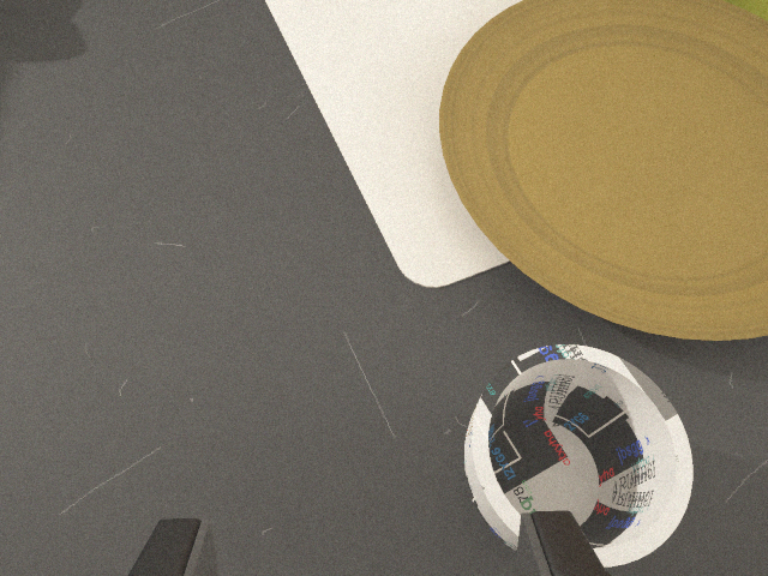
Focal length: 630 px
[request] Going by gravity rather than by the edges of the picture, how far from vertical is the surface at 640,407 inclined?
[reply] 1°
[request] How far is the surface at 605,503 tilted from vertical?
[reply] 21°
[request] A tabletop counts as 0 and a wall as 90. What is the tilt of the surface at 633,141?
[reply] 0°
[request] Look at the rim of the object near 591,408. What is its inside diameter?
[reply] 5.0 cm
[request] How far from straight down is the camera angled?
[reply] 27°
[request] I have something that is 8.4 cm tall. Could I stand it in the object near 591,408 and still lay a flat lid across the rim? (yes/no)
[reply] no
